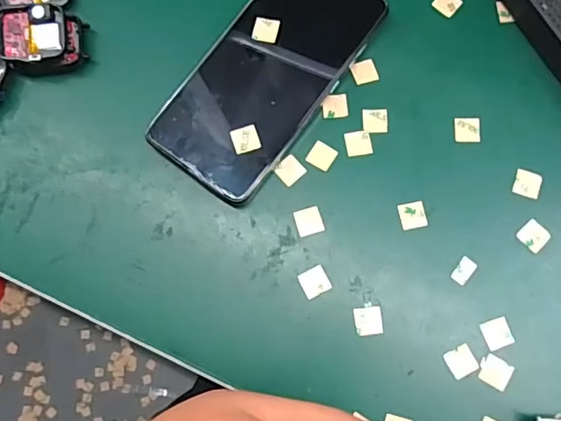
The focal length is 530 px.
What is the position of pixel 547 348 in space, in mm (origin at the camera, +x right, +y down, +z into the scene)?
(153, 79, 301)

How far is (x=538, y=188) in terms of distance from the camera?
319 millimetres

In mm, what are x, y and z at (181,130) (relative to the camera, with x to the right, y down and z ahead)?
(-60, -49, 325)

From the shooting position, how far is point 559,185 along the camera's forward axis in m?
0.320

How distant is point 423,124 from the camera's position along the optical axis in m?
0.333

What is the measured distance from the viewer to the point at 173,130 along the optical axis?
325 mm

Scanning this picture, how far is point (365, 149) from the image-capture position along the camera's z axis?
33.1 cm

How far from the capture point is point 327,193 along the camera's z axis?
0.325 metres

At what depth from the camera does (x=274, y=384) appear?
0.304 metres

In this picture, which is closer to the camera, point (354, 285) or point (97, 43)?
point (354, 285)

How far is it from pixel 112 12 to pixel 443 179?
9.73 inches

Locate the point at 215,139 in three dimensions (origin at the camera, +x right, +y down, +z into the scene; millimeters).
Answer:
(-40, -43, 324)

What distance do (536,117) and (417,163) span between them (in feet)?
0.267

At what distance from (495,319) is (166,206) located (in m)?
0.207

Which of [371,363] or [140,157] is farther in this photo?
[140,157]

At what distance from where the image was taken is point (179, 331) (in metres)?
0.313

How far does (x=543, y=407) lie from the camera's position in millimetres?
294

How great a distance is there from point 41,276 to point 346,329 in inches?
7.28

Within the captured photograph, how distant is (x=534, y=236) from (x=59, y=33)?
0.321 m
